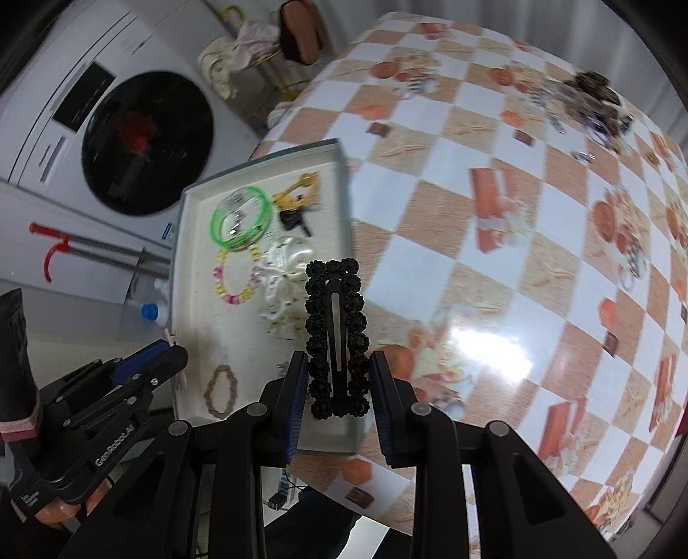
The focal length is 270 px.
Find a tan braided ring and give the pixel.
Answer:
(221, 391)

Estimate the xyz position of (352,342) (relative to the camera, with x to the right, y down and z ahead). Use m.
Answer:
(0.007, 0.022, 0.119)

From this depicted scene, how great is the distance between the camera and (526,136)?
0.688 ft

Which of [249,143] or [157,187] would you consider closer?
[157,187]

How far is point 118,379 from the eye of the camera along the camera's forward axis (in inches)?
5.29

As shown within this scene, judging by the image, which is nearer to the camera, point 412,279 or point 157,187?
point 412,279

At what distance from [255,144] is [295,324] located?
1.077 metres

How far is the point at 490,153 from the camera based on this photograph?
0.222 m

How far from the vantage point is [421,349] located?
0.217m

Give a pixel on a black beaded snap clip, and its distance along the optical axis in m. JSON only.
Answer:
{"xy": [338, 339], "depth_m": 0.120}

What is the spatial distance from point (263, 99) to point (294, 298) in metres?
1.388

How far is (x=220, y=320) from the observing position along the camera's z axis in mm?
271

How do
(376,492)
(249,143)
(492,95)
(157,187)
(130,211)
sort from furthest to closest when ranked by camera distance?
(249,143), (157,187), (130,211), (492,95), (376,492)

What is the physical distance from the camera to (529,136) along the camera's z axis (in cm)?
20.9

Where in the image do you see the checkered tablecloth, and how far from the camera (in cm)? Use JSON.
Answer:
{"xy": [494, 240], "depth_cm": 21.1}

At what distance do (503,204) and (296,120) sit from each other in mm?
272

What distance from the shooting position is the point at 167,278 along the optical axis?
0.702 metres

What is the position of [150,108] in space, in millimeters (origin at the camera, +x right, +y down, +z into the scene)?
(-559, -556, 493)

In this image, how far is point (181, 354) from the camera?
170 millimetres

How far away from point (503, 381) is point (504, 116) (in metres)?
0.301
